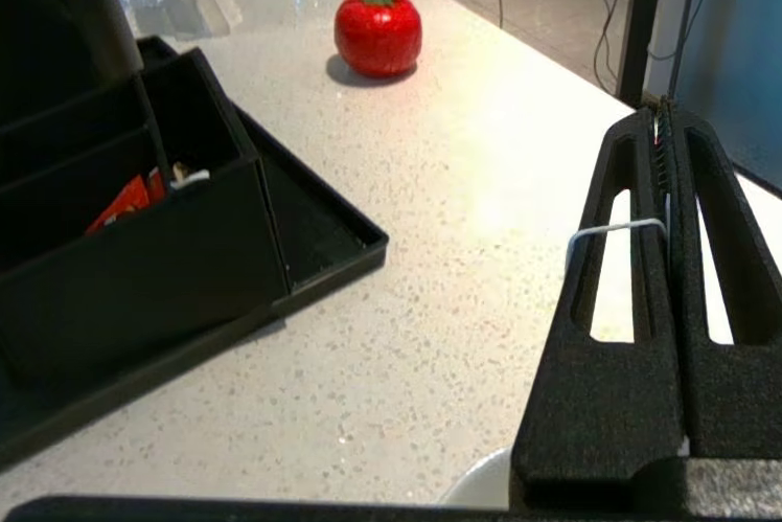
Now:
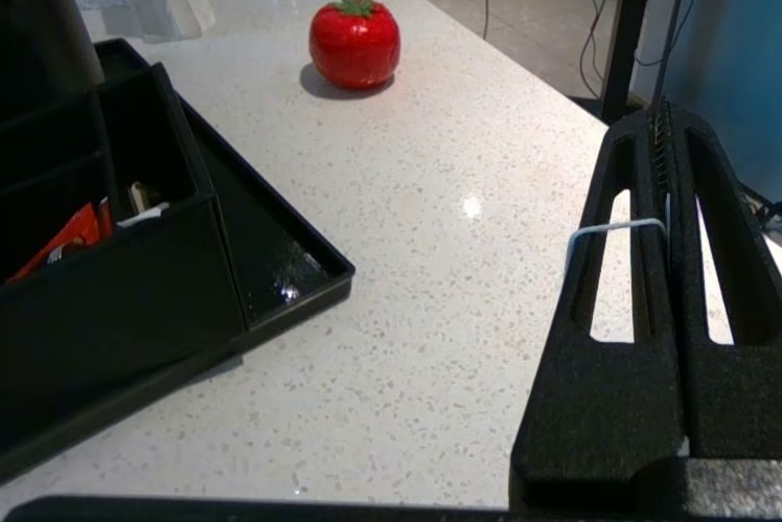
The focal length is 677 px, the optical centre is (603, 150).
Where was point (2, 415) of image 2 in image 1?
[67, 371]
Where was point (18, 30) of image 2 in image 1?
[66, 19]
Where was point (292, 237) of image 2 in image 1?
[327, 212]
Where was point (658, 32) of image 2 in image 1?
[670, 30]
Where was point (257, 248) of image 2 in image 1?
[294, 222]
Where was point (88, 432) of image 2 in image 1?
[145, 389]
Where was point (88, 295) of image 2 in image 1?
[143, 255]
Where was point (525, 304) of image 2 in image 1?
[553, 269]
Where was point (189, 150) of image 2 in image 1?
[231, 121]
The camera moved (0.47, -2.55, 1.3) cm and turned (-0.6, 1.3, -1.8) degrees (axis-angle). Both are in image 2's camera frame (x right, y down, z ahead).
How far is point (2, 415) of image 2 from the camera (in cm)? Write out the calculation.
Same point in image 1: (67, 371)
Lens distortion: small
Without the rotation = (67, 371) rotated by (0.6, -1.3, 1.8) degrees = (37, 350)
Disparity in y = 350 − 415 = -65 px
Pixels from centre = 350 − 150 = 200 px
Depth = (focal length × move down − pixels from centre × move ahead) / disparity = (677 × (-2.55) − 200 × 1.3) / (-65) = (-1726.35 − 260) / (-65) = -1986.35 / (-65) = 30.6 cm
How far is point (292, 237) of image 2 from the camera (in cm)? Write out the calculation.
Same point in image 1: (327, 212)
Lens distortion: small
Without the rotation = (327, 212) rotated by (0.6, -1.3, 1.8) degrees = (307, 196)
Disparity in y = 196 − 237 = -41 px
Pixels from centre = 196 − 150 = 46 px
Depth = (focal length × move down − pixels from centre × move ahead) / disparity = (677 × (-2.55) − 46 × 1.3) / (-41) = (-1726.35 − 59.8) / (-41) = -1786.15 / (-41) = 43.6 cm
